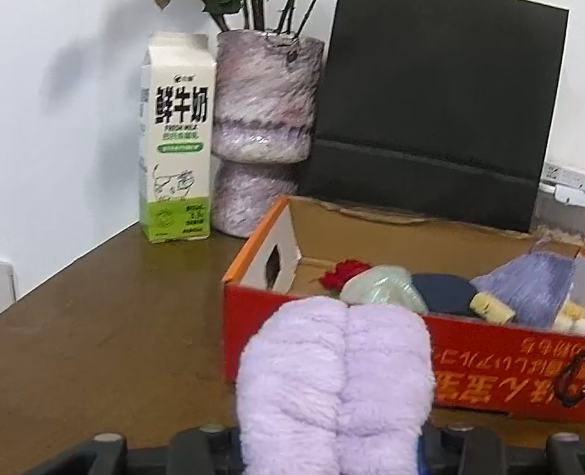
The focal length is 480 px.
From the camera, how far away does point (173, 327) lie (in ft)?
1.209

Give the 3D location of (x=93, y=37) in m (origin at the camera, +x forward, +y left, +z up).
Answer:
(0.664, 0.314, 0.317)

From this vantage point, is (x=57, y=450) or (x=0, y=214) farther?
(x=0, y=214)

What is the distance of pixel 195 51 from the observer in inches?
20.23

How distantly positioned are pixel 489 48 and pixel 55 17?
652 millimetres

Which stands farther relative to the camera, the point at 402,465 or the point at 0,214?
the point at 0,214

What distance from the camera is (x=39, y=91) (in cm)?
70.8

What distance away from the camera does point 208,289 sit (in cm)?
43.7

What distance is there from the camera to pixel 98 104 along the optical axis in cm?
69.4

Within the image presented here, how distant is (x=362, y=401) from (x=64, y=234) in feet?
2.577

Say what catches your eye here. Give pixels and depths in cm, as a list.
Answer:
- wooden table (51, 362): 30.4 cm
- black paper bag (438, 98): 49.1 cm
- fluffy lilac cloth (335, 394): 11.2 cm
- open red cardboard box (470, 375): 27.5 cm
- milk carton (177, 136): 51.3 cm

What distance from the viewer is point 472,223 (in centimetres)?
51.7

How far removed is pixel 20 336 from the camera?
0.329 metres

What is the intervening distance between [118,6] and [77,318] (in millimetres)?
509

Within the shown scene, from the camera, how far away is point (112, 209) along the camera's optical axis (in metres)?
0.741

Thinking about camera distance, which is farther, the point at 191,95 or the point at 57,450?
the point at 191,95

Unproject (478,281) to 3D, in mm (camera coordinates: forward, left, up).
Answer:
(435, -178, -41)

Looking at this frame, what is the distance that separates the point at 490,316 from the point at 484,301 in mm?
12
